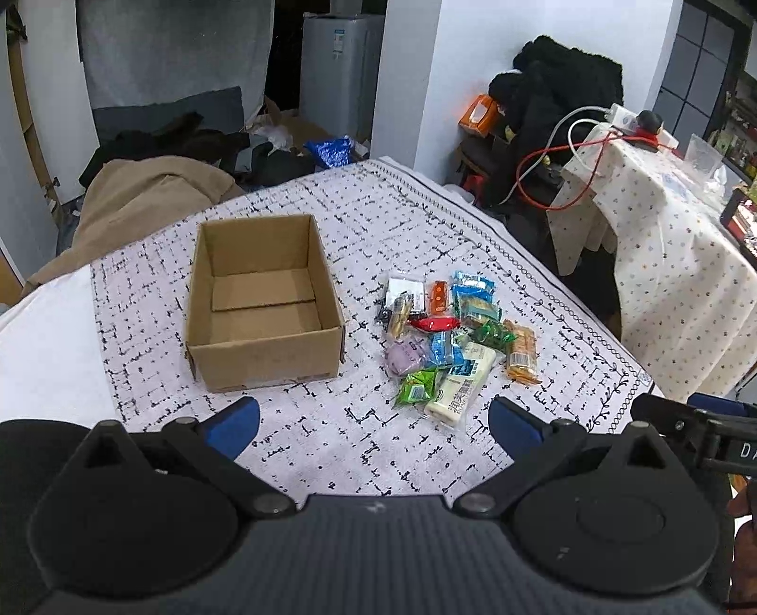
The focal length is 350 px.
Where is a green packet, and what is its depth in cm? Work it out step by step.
Position in the image: (417, 386)
Opposite edges: (416, 372), (416, 403)
Size in the image = 403 - 372 = 31 px
Physical size ≈ 3.4 cm
Depth = focal length * physical size / size in the image = 350 * 3.4 / 31 = 38.4 cm
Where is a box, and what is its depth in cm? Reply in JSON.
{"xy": [265, 303], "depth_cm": 44.8}
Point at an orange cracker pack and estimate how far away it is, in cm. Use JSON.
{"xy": [521, 353], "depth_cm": 41.1}
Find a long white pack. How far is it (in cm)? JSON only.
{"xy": [462, 383], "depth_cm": 37.4}
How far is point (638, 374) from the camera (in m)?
0.433
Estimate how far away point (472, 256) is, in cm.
55.2
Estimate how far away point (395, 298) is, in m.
0.438
